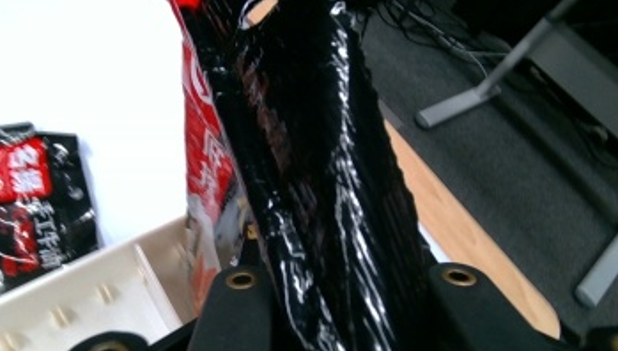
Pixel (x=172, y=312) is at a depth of 21.5 cm.
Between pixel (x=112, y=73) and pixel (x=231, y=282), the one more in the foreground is pixel (x=231, y=282).
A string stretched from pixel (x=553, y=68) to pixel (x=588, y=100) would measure 16.2 cm.
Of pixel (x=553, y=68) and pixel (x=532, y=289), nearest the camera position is pixel (x=532, y=289).
